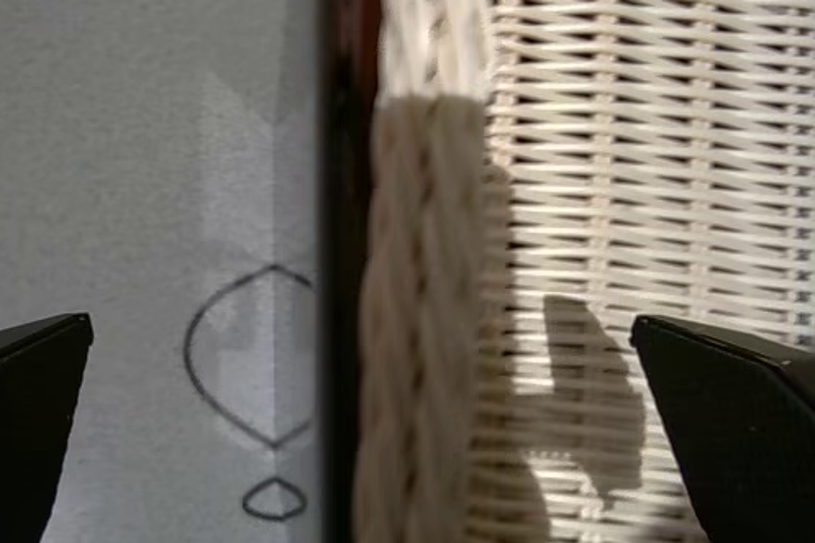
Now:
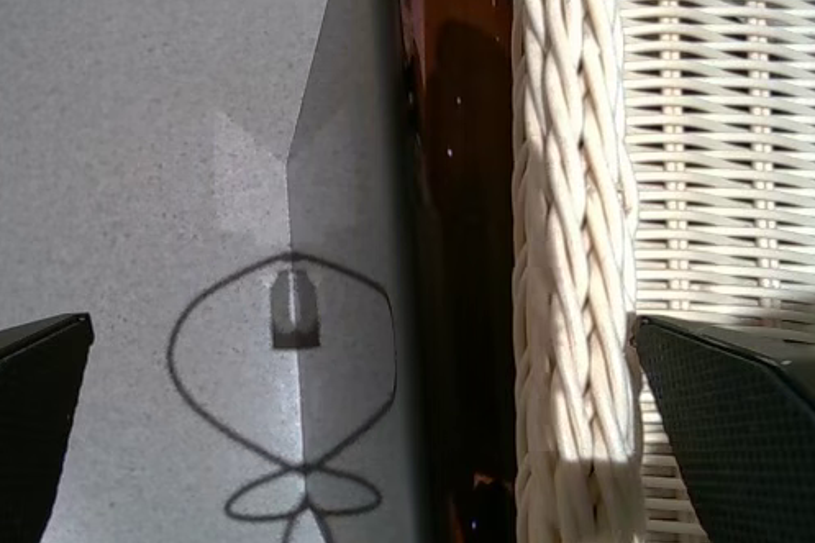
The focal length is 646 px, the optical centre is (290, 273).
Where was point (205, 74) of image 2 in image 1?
[198, 34]
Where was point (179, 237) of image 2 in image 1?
[163, 197]
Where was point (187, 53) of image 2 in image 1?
[181, 12]
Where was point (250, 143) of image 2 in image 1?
[239, 105]
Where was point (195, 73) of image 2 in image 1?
[188, 32]
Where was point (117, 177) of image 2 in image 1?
[104, 135]
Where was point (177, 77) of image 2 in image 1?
[170, 36]
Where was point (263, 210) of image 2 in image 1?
[248, 173]
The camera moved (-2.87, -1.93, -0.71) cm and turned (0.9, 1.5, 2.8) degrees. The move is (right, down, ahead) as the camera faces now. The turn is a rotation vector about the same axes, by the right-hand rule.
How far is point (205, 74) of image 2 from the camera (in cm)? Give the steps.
Match in image 1: (198, 34)
Lens distortion: small
With the camera's turn undone = (198, 34) rotated by (-0.9, -1.5, -2.8) degrees = (170, 50)
Shift in x = 170 - 205 = -35 px
Pixels from centre = 170 - 290 = -120 px
Depth = (focal length * move right - pixels from centre * move ahead) / shift = (646 * (-2.87) - (-120) * (-0.71)) / (-35) = (-1854.02 - 85.2) / (-35) = -1939.22 / (-35) = 55.4 cm
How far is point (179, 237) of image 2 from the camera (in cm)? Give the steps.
Match in image 1: (163, 197)
Lens distortion: small
With the camera's turn undone = (163, 197) rotated by (-0.9, -1.5, -2.8) degrees = (142, 214)
Shift in x = 142 - 179 = -37 px
Pixels from centre = 142 - 290 = -148 px
Depth = (focal length * move right - pixels from centre * move ahead) / shift = (646 * (-2.87) - (-148) * (-0.71)) / (-37) = (-1854.02 - 105.08) / (-37) = -1959.1 / (-37) = 52.9 cm
